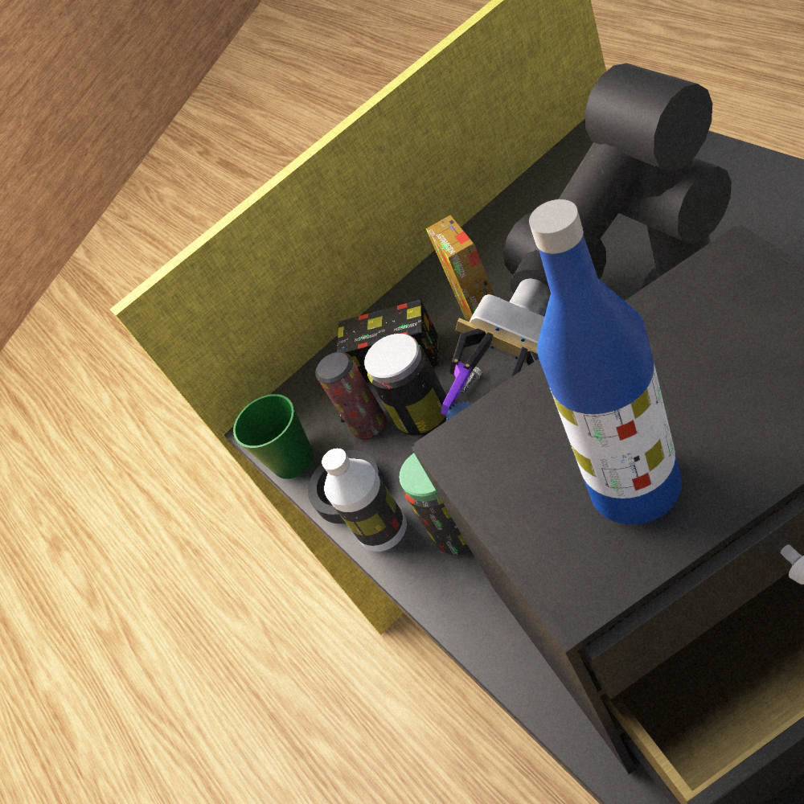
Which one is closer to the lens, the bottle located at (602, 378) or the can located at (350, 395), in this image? the bottle
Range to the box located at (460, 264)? 1.23m
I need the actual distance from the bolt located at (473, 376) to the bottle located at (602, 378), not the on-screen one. 0.68m
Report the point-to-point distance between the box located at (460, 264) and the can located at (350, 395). 0.22m
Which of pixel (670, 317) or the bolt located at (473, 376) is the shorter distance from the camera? pixel (670, 317)
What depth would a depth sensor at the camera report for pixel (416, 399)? 1.23m
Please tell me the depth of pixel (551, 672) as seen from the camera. 1.02m
